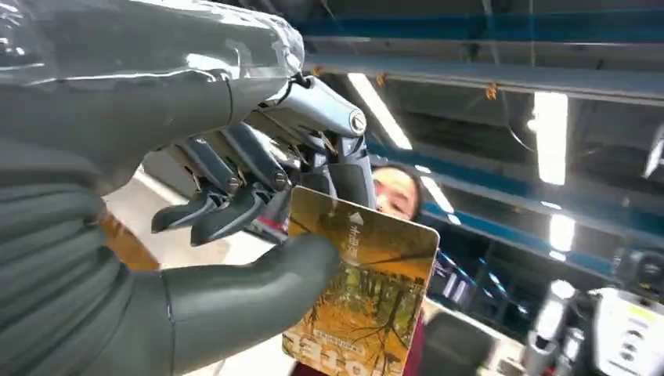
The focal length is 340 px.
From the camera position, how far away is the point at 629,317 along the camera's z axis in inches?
54.32

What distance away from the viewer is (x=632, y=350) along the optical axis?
133.1 cm

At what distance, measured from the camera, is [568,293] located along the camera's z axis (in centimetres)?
154.6

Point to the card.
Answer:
[365,294]

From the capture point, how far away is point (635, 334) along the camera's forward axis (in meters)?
1.347

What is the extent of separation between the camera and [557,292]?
61.99 inches
